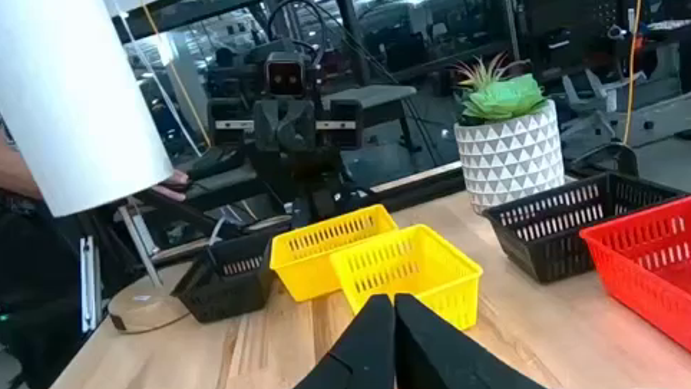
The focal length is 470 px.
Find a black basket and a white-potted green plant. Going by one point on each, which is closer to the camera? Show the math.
Black basket: pixel (536, 223), depth ≈ 52.2 cm
White-potted green plant: pixel (508, 139), depth ≈ 57.8 cm
Compare the depths: 52.2 < 57.8
Closer: black basket
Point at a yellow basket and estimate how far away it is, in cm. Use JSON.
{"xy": [406, 261], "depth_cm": 52.5}
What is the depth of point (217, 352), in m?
0.50
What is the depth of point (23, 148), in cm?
53.1
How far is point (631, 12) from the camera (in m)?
2.27
